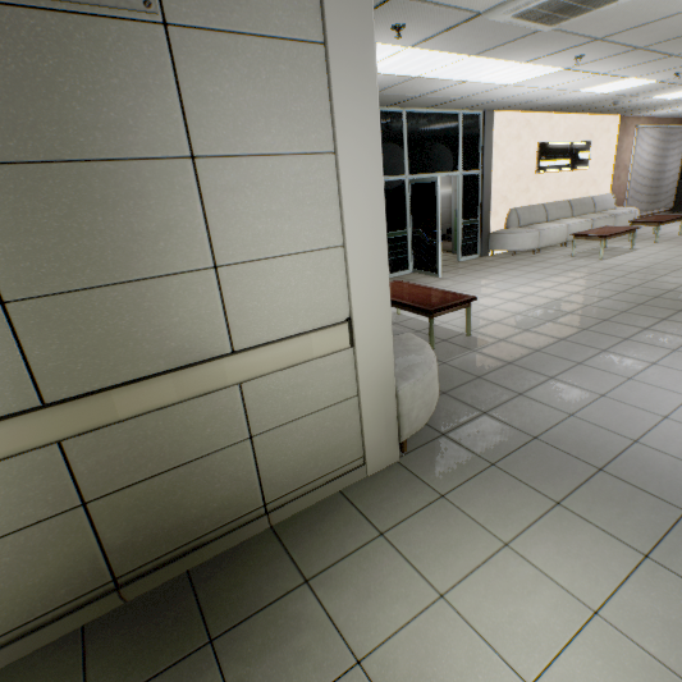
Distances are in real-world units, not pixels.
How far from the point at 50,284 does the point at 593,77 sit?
8.21 m

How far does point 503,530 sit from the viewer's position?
7.62ft

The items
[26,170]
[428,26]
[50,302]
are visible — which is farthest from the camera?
[428,26]

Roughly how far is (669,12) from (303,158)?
4473 millimetres

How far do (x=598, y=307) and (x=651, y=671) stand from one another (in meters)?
5.23

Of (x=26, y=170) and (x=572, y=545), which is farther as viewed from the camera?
(x=572, y=545)

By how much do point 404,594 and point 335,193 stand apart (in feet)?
6.99

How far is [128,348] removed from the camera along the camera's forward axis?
1932 millimetres

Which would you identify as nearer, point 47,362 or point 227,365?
point 47,362

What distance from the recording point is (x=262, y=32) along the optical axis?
1.89 meters

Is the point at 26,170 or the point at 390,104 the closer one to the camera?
the point at 26,170

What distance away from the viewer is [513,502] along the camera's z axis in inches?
98.9

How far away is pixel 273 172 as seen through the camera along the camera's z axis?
81.2 inches

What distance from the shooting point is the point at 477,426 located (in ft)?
10.9

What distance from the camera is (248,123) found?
195 cm

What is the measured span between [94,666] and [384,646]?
1.32 metres

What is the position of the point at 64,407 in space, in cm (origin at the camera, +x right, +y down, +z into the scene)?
(-116, 28, 181)

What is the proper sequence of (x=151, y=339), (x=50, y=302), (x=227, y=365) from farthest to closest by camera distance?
1. (x=227, y=365)
2. (x=151, y=339)
3. (x=50, y=302)

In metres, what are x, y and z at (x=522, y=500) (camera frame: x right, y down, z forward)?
(1.16, 1.02, 2.51)

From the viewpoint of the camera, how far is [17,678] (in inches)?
75.6

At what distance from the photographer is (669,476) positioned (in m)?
2.55

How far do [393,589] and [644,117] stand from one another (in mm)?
16501

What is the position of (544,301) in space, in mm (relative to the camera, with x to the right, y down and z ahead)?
(3253, -624, 6317)
